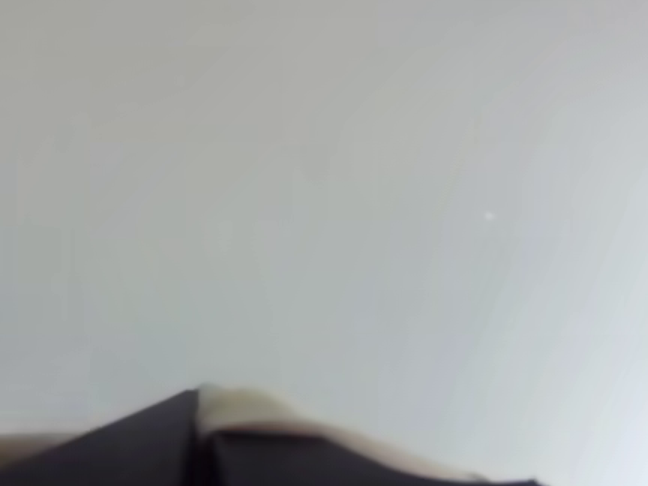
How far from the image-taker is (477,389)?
2.041 ft

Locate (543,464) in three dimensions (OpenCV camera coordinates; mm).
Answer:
(328, 298, 641)

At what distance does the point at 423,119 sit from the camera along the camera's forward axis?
613mm

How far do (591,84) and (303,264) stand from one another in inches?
19.49

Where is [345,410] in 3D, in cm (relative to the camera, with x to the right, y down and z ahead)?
(3.1, 19.6, 59.4)

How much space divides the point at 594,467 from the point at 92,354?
0.732m

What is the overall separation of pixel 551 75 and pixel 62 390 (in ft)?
2.489

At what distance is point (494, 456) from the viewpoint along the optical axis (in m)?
0.627

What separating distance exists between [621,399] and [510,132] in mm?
421

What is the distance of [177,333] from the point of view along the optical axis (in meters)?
0.566

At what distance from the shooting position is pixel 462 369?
0.618 metres

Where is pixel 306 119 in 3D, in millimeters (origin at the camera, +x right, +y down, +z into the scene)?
(-17, -143, 592)

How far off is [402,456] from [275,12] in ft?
1.855

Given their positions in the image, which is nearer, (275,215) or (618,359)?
(275,215)

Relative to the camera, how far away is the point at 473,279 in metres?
0.621

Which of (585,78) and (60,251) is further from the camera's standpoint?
(585,78)

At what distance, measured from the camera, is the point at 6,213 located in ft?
1.769

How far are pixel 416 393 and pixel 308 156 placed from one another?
1.015 feet

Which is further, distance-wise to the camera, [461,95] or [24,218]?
[461,95]

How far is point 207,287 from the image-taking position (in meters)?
0.572

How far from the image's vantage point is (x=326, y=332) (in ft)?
1.940
